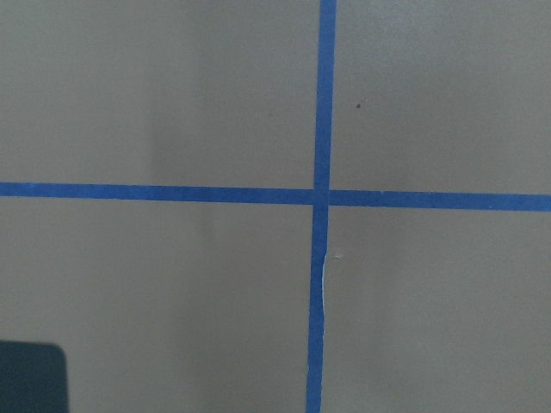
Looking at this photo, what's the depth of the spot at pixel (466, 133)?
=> Roughly 243 mm
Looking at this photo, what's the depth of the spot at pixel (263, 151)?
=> Roughly 259 mm
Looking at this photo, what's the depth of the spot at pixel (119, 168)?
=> Roughly 272 mm
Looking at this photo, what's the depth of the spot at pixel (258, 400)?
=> Roughly 274 mm
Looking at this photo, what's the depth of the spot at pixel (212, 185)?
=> Roughly 265 mm
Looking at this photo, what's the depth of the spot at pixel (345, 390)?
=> Roughly 267 mm
